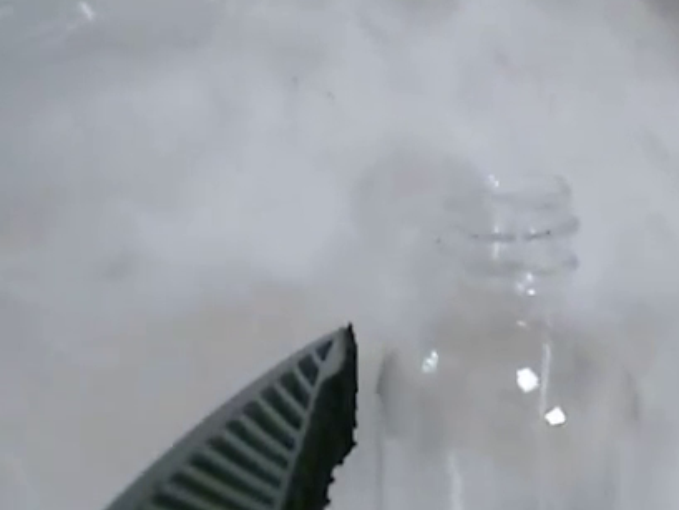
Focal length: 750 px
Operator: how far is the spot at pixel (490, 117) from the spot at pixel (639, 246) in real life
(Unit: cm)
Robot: 4
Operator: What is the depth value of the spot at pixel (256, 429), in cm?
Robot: 10
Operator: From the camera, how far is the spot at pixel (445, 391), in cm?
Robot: 14
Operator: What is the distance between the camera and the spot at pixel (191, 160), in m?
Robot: 0.14
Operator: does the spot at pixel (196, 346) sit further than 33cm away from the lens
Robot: No.
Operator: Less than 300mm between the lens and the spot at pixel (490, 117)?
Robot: Yes.
